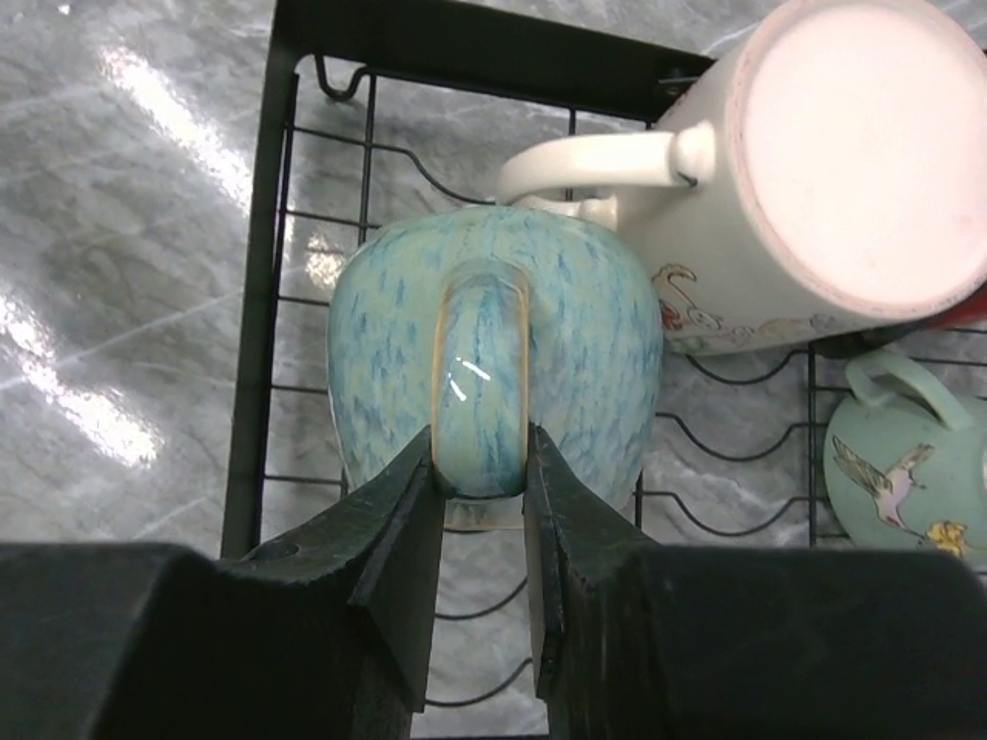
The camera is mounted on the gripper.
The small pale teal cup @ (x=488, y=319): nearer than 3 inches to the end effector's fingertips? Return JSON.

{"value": true}

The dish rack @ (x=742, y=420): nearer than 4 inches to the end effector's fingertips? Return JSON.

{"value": false}

